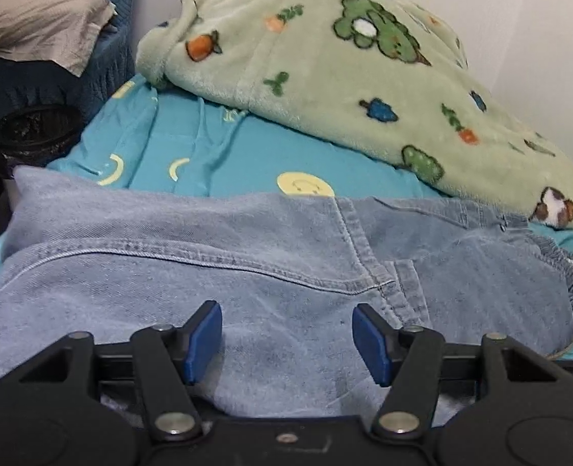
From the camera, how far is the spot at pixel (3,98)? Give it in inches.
It's roughly 25.1 in from the lens.

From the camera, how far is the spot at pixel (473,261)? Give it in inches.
It's roughly 12.1 in from the lens.

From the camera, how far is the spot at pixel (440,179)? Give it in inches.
It's roughly 19.9 in from the lens.

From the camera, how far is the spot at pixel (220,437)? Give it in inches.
It's roughly 2.3 in from the lens.

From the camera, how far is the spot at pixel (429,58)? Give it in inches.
It's roughly 23.6 in from the lens.

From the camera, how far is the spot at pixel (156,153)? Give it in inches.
It's roughly 16.2 in from the lens.

